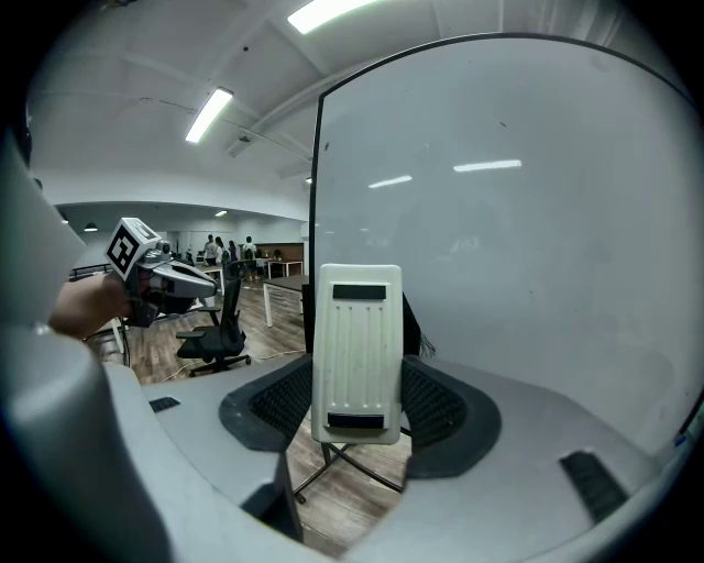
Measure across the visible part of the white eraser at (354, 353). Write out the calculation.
Actual size ≈ 5.3 cm
Edges: (312, 353), (402, 355)
Size in pixels = √((402 - 312)² + (355 - 353)²) = 90 px
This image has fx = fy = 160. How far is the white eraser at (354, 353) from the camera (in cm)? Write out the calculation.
Distance from the camera = focal length · actual size / size in pixels = 160 · 5.3 / 90 = 9.4 cm
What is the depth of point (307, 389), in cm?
8.3
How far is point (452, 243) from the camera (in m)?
0.235
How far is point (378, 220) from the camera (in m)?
0.307
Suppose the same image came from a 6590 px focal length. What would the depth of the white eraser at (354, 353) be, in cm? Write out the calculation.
Distance from the camera = focal length · actual size / size in pixels = 6590 · 5.3 / 90 = 388.1 cm
